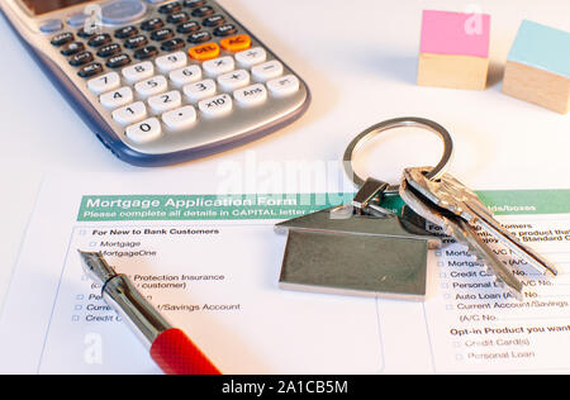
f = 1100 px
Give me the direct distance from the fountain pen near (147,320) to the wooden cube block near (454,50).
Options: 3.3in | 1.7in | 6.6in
6.6in
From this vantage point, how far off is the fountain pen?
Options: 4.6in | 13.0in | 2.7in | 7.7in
13.0in
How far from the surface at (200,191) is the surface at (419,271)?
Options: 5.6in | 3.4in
3.4in
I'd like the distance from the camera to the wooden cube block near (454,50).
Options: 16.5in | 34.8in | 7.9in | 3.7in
16.5in
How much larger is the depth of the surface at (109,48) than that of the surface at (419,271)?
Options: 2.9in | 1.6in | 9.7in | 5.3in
2.9in
